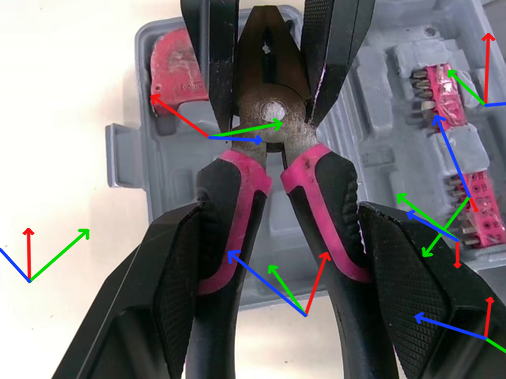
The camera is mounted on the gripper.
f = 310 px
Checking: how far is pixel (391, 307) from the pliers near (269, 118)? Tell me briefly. Looks like 6.4 cm.
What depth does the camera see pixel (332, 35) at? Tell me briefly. Roughly 8.9 cm from the viewpoint.
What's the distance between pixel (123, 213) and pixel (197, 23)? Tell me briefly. Close to 14.8 cm.
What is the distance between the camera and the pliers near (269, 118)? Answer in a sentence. I'd estimate 9.9 cm.
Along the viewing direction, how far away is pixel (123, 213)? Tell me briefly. About 20.1 cm.
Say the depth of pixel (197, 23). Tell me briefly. 8.6 cm or so.
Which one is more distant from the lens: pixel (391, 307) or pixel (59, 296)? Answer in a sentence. I'd go with pixel (59, 296).
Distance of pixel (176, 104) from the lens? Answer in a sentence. I'd estimate 20.7 cm.
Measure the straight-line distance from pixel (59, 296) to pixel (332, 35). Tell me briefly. approx 20.9 cm
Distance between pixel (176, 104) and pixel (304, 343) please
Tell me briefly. Approximately 17.3 cm.
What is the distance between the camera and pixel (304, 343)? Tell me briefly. Depth: 18.5 cm.
